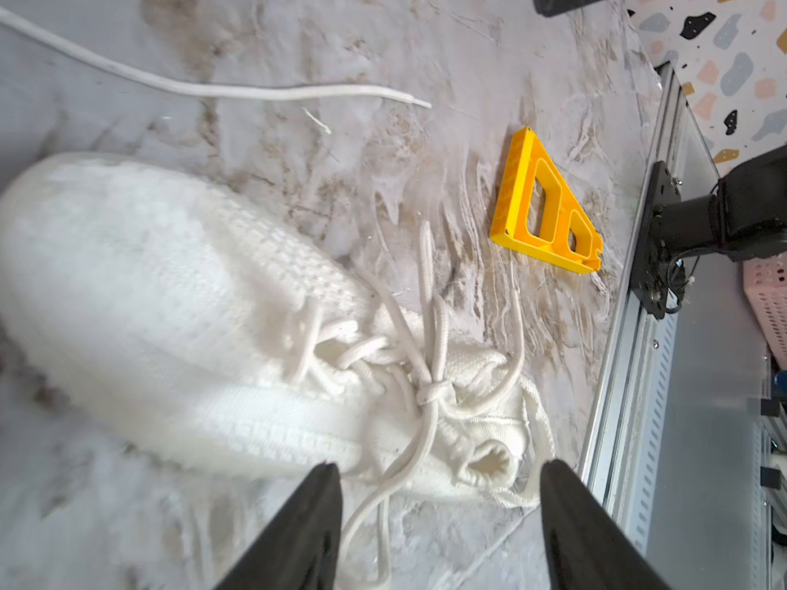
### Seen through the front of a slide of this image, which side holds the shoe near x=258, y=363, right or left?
Left

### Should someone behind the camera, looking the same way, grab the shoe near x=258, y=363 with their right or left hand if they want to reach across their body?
Right

